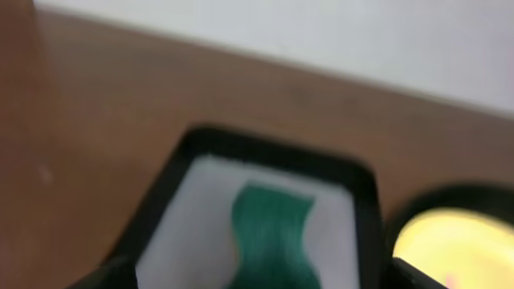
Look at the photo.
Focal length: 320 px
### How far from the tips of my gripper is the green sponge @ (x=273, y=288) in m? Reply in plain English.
Close to 0.127 m.

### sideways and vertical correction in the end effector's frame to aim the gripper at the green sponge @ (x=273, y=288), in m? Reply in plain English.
It's 0.009 m to the right and 0.097 m down.

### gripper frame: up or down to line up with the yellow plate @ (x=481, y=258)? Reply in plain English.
It's down.

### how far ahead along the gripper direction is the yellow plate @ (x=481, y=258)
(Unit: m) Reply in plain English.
Around 0.153 m to go.

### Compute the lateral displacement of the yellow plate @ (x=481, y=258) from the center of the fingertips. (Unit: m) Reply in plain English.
It comes to 0.204 m to the right.

